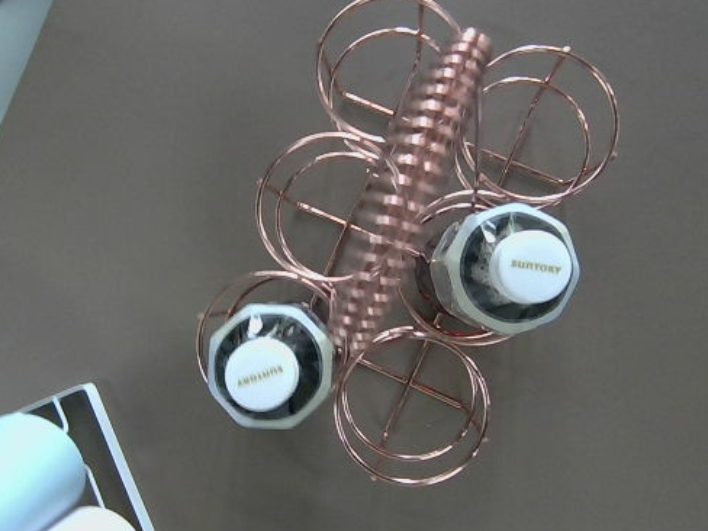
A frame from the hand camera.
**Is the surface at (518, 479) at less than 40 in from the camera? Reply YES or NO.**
YES.

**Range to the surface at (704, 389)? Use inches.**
18.6

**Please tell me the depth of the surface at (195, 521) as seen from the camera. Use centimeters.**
49.9

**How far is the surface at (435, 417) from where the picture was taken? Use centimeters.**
48.8

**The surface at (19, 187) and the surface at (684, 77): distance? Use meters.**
0.498

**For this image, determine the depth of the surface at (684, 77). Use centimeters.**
48.4

